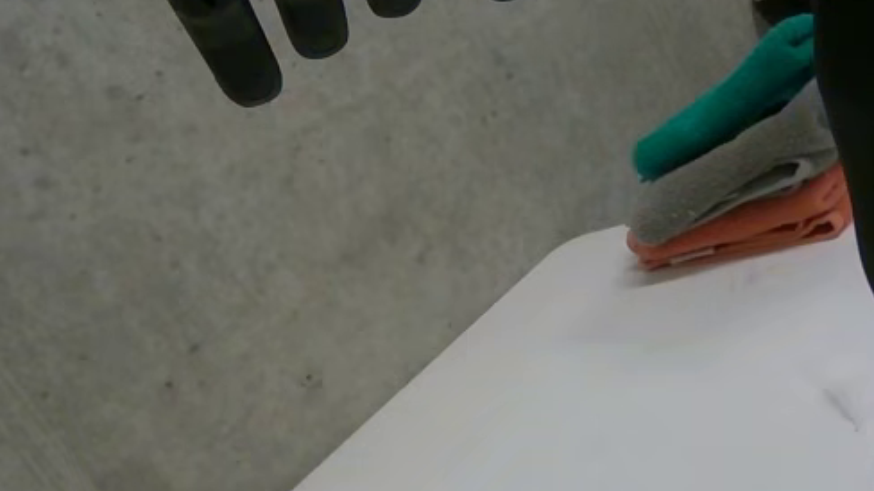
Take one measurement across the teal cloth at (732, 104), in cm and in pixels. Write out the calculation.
Actual size ≈ 4.6 cm
Opposite edges: (716, 85), (750, 124)
Apparent size = √((750 − 716)² + (124 − 85)²) = 52 px
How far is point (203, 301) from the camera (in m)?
0.659
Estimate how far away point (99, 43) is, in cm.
63.3
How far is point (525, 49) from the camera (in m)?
1.054
